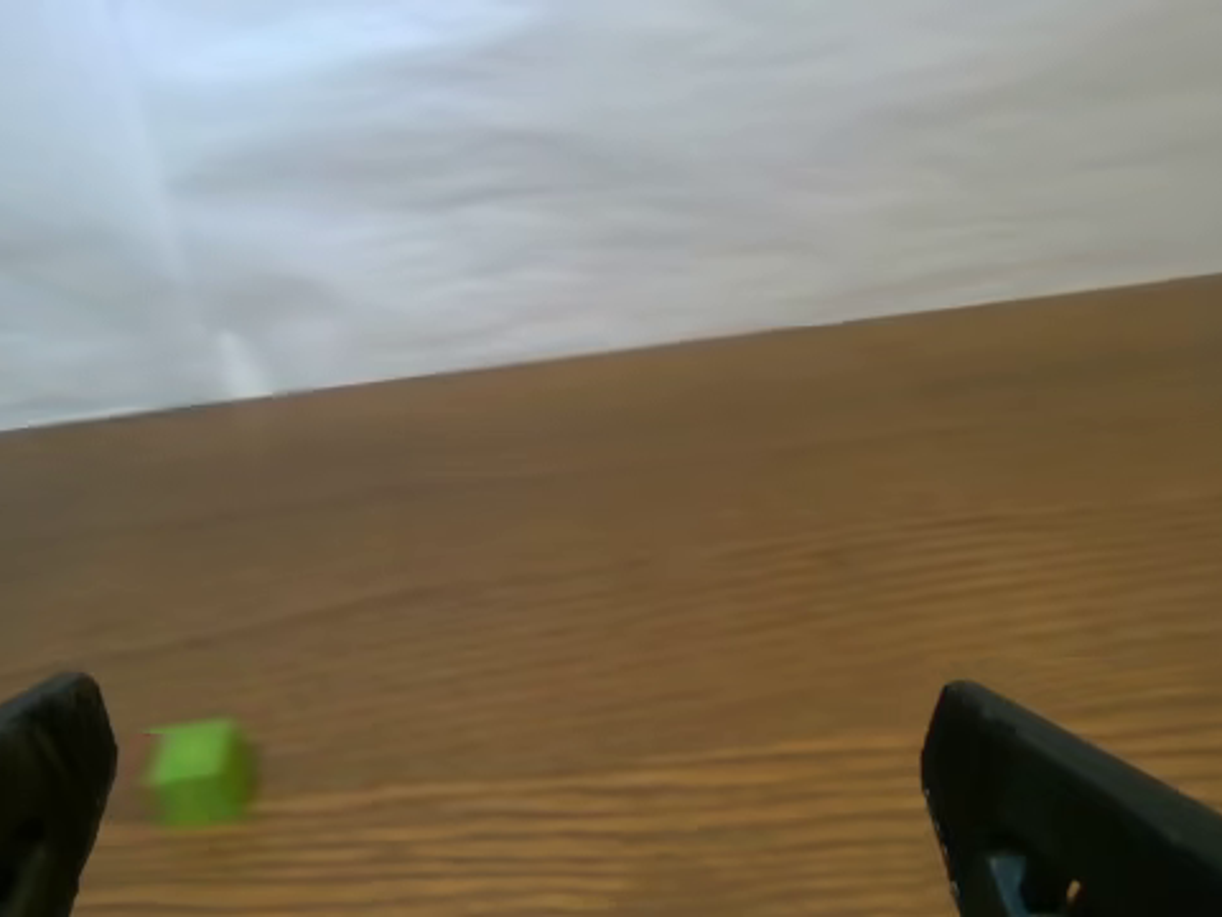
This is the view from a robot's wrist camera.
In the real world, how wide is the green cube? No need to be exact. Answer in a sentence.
The width across the green cube works out to 0.04 metres.
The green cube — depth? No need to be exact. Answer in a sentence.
The scene depth at the green cube is 0.31 metres.
